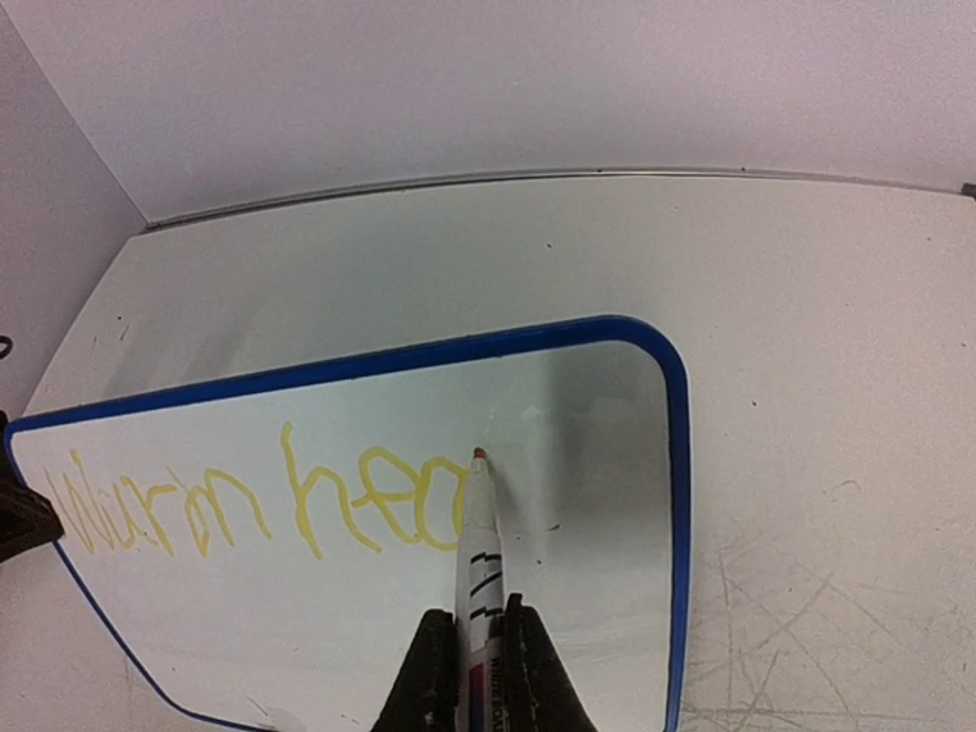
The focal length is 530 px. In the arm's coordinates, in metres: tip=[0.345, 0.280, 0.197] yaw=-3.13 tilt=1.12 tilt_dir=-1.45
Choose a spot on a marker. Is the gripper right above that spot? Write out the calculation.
Marker: pixel (481, 549)
Where the gripper would land: (566, 675)
Gap right in the image ≈ -0.002 m
Gap up in the image ≈ 0.017 m
Image right, in the arm's axes = (cos(yaw), sin(yaw)) = (cos(-3.13), sin(-3.13)) = (-1.000, -0.012)
Image up, in the arm's axes = (-sin(yaw), cos(yaw)) = (0.012, -1.000)
Move = gap right × image right + gap up × image up = -0.002 × (-1.000, -0.012) + 0.017 × (0.012, -1.000) = (0.002, -0.017) m
New position = tip + move = (0.345, 0.280) + (0.002, -0.017) = (0.347, 0.263) m
Length of the move = √(0.002² + (-0.017)²) = 0.017 m
Lined up (within 0.02 m)? 0.017 < 0.02, so yes
